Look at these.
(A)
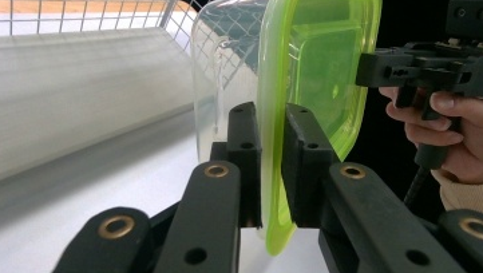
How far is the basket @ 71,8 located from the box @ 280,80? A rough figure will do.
approx. 0.41 metres

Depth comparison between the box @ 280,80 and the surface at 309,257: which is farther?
the surface at 309,257

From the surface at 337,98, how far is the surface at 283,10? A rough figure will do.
approx. 0.13 metres

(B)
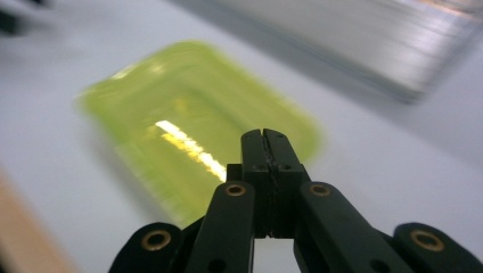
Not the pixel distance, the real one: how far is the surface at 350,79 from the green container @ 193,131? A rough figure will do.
approx. 0.19 metres

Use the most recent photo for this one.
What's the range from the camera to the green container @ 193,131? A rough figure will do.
approx. 0.24 metres

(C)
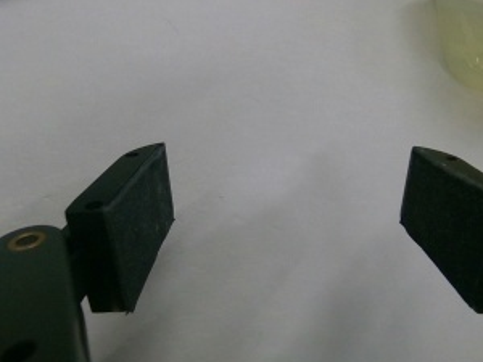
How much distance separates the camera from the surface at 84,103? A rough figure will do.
approx. 0.14 metres

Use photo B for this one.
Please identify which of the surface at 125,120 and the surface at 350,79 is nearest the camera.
the surface at 125,120

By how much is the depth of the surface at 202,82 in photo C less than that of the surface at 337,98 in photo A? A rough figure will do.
0.06 metres

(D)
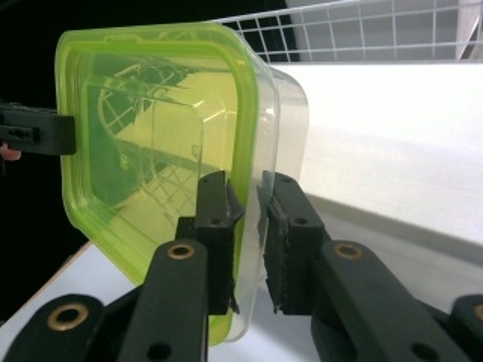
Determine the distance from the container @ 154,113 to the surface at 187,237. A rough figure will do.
approx. 0.11 metres

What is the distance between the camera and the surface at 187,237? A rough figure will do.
approx. 0.09 metres

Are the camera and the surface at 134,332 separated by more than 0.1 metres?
no

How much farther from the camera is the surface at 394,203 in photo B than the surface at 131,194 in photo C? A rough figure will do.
0.13 metres

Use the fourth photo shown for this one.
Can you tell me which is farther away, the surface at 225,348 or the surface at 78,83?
the surface at 225,348

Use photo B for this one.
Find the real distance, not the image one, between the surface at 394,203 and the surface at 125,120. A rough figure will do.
approx. 0.26 metres

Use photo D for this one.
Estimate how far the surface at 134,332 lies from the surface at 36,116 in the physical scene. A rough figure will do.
approx. 0.17 metres

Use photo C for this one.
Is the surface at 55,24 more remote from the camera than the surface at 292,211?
yes

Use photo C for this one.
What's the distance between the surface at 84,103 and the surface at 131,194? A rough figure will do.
approx. 0.08 metres

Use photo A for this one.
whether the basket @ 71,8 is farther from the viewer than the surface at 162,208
yes

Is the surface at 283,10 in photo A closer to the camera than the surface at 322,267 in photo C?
yes

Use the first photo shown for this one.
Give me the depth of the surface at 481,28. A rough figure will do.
approx. 0.22 metres

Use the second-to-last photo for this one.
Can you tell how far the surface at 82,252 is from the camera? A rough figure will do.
approx. 0.07 metres

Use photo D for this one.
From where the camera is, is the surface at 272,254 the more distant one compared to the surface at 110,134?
no

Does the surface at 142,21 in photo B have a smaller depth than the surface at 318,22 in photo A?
no

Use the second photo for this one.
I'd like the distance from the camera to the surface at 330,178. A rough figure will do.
approx. 0.22 metres

